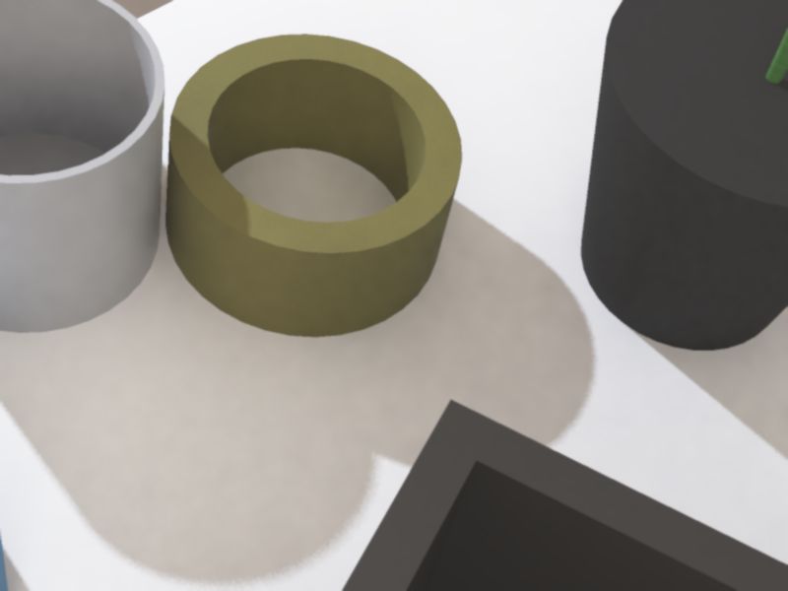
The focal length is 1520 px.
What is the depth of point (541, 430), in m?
0.524
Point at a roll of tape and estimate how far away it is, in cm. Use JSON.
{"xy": [322, 115], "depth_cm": 57.1}
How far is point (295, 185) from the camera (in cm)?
57.4
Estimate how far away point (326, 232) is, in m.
0.501
